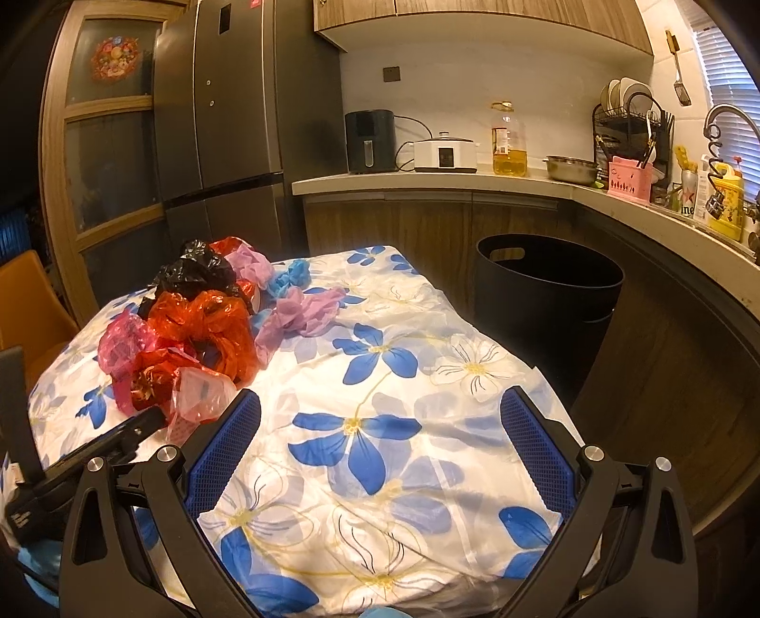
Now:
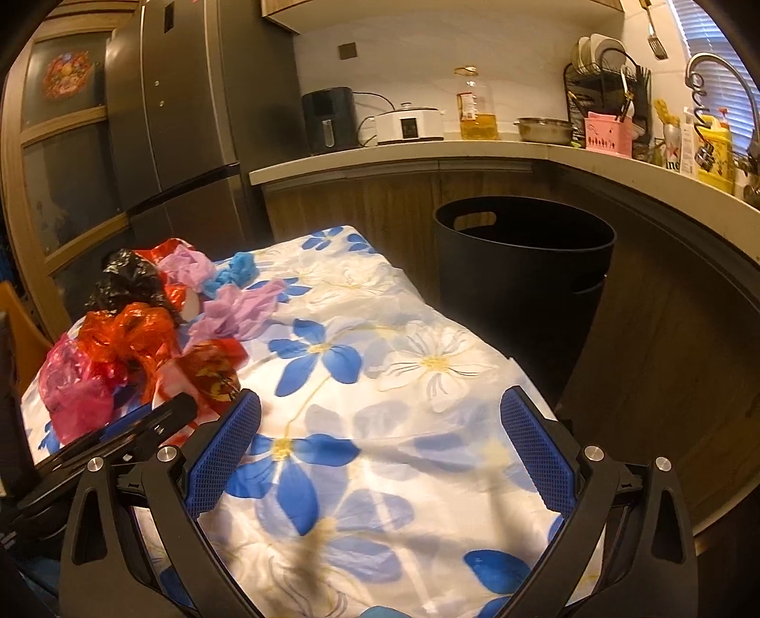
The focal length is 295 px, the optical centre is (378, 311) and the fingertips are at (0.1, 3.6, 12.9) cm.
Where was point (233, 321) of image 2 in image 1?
[301, 319]
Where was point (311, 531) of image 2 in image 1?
[379, 490]
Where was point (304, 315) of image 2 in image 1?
[364, 320]
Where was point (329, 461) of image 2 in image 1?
[395, 435]
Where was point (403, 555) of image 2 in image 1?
[454, 510]
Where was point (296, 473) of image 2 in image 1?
[365, 445]
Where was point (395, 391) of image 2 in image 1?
[445, 386]
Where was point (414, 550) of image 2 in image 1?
[462, 506]
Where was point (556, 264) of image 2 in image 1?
[574, 297]
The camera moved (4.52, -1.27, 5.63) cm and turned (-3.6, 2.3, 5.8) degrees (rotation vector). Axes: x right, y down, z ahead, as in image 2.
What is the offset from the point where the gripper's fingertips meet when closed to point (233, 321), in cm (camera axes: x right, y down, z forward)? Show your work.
In image 1: (301, 319)
Lens distortion: too large to triangulate
Depth by eye ~ 27.1 cm
Right of the camera ~ -14.6 cm
Down from the camera ~ 1.1 cm
From the fingertips = (right, down, depth) - fingertips = (-14.6, 1.1, 27.1) - (0.1, 3.6, 12.9) = (-14.7, -2.5, 14.2) cm
Would closing now pinch that exact spot? no
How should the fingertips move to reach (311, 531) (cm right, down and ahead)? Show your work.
In image 1: (379, 490)
Lens distortion: too large to triangulate
Depth by eye ~ 13.4 cm
Right of the camera ~ -3.9 cm
Down from the camera ~ 12.9 cm
From the fingertips = (right, down, depth) - fingertips = (-3.9, 12.9, 13.4) - (0.1, 3.6, 12.9) = (-4.0, 9.3, 0.5) cm
Would closing now pinch that exact spot? no
